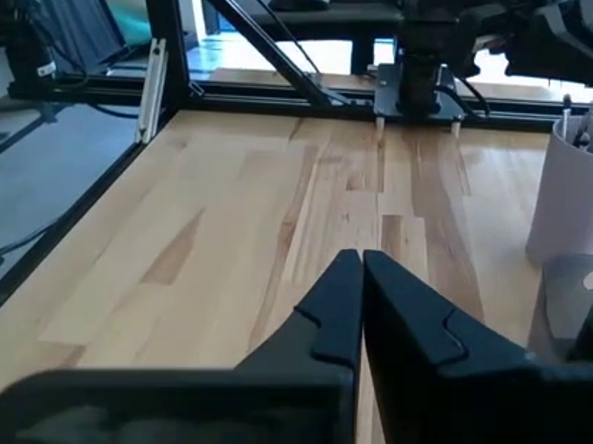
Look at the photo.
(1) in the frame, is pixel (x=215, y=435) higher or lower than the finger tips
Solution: lower
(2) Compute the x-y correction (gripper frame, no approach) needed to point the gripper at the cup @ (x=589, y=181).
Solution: right by 19.7 centimeters, then down by 6.8 centimeters
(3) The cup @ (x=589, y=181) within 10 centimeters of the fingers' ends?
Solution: no
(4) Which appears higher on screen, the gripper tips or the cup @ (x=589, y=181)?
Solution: the cup @ (x=589, y=181)
